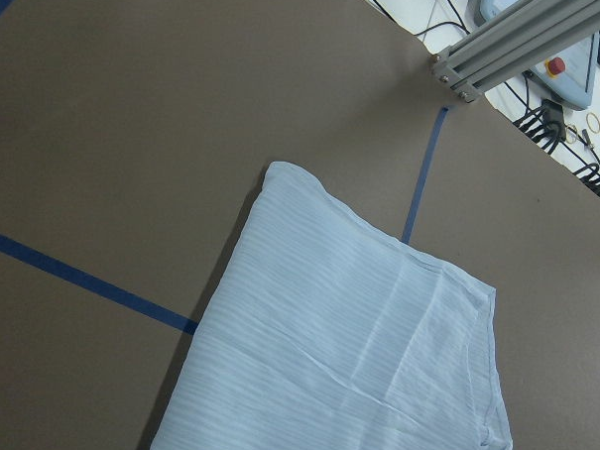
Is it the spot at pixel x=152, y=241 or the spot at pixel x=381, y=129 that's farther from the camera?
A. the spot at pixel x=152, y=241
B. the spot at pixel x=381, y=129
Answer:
B.
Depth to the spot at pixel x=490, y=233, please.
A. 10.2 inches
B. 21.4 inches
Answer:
B.
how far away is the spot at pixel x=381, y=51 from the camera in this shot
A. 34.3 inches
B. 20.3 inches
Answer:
B.
